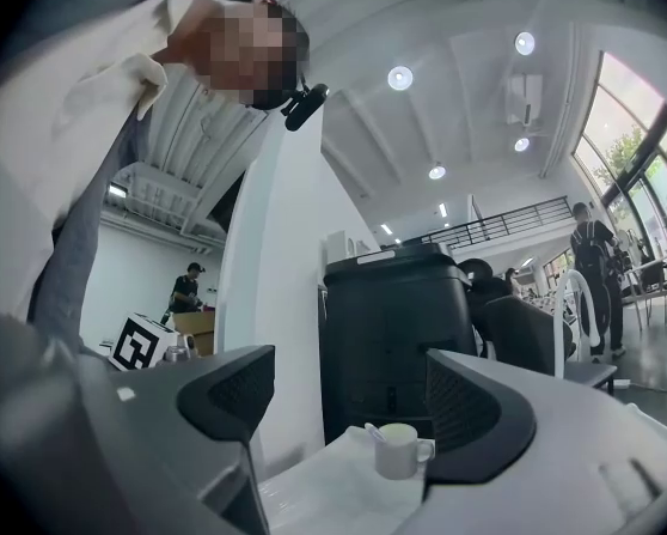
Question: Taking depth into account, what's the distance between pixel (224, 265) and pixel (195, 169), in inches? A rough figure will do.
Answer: 64

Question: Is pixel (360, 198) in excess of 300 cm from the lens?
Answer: yes

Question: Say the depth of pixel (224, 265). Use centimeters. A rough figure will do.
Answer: 132

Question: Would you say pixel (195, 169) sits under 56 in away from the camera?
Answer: no

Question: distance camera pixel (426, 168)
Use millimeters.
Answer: 4777

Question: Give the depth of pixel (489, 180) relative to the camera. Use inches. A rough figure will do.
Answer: 158

